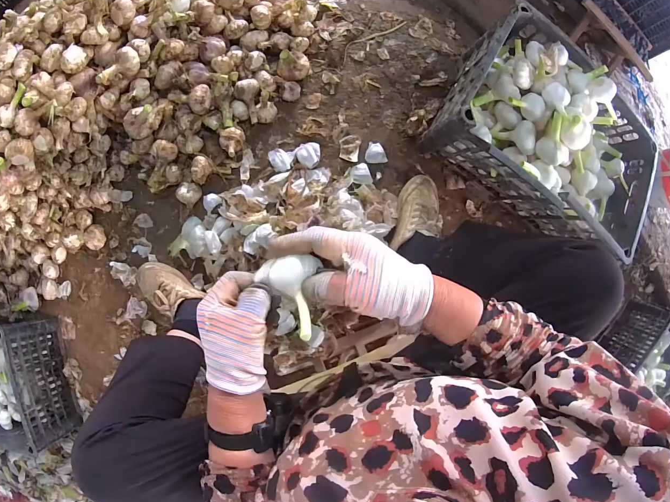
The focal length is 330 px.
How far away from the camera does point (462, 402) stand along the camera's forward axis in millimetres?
236

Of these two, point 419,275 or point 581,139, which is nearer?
point 419,275

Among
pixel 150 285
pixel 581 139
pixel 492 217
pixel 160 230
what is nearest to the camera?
pixel 581 139

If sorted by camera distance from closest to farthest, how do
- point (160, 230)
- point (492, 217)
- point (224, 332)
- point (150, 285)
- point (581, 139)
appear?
point (224, 332) → point (581, 139) → point (150, 285) → point (160, 230) → point (492, 217)

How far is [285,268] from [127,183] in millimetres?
582

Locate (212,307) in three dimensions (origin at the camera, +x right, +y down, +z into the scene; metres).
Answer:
(-0.120, 0.056, 0.305)

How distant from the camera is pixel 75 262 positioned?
2.127 feet

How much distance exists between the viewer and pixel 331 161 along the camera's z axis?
69.9 cm

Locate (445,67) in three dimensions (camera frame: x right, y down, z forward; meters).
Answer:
(0.278, -0.456, 0.698)

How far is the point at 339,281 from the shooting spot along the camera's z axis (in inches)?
11.68

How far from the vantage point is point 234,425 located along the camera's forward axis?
29.5cm

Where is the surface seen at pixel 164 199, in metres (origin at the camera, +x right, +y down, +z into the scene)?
(-0.383, -0.117, 0.669)

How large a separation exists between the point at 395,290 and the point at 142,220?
0.635 metres

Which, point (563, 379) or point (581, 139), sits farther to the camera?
point (581, 139)

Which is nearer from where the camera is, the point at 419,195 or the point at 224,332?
the point at 224,332

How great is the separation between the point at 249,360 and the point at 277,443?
0.413ft

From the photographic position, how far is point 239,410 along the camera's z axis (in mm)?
299

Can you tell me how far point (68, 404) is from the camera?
58.4 centimetres

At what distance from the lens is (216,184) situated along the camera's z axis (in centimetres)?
66.3

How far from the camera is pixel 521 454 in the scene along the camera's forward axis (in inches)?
6.44

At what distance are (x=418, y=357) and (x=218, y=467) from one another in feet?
0.863

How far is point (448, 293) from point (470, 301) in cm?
2.8

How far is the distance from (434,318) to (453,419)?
0.107m
